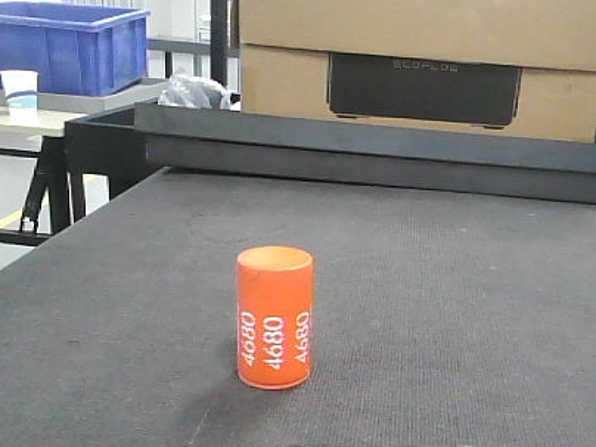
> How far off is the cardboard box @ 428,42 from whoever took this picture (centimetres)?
91.1
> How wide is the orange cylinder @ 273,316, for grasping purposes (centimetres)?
4.4
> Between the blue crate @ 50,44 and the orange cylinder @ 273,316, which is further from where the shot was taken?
blue crate
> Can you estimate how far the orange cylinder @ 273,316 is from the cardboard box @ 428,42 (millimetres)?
591
